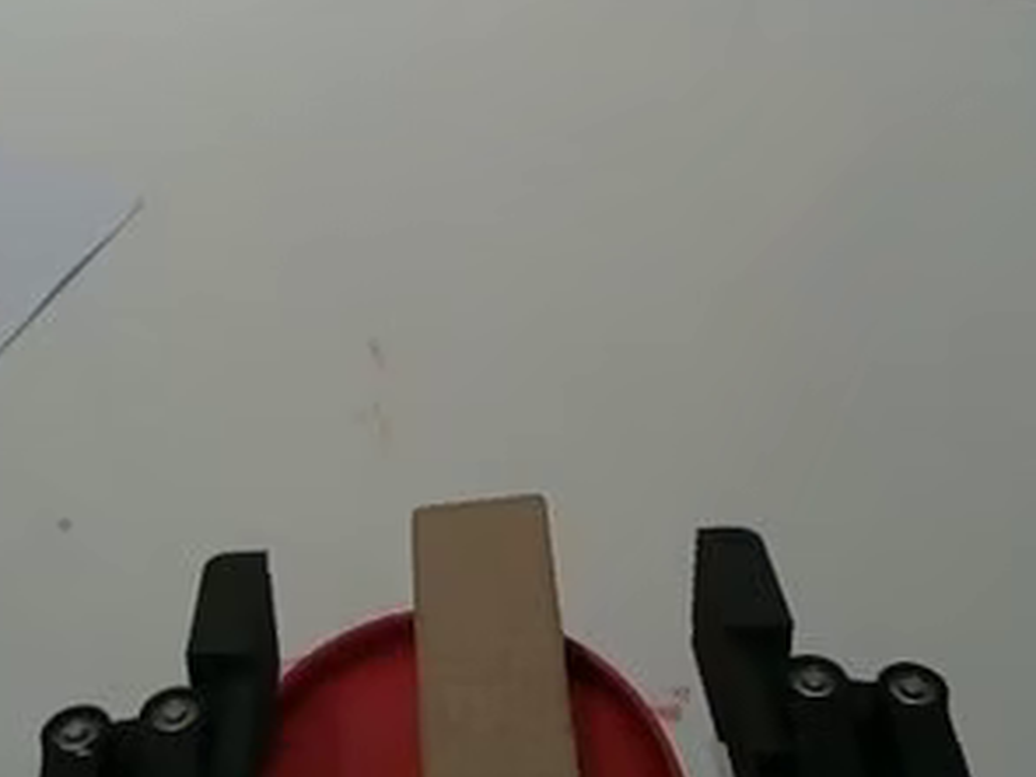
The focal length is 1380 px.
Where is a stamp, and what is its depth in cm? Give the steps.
Location: (491, 677)
Edge pixels: (419, 695), (566, 682)
Apparent size = sqrt((566 - 419)^2 + (695 - 682)^2) = 148 px
True size: about 1.6 cm
Distance from the camera = focal length * true size / apparent size = 1380 * 1.6 / 148 = 14.9 cm
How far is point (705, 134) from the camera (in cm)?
31.4
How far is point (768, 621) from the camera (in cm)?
15.9
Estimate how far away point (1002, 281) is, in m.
0.279
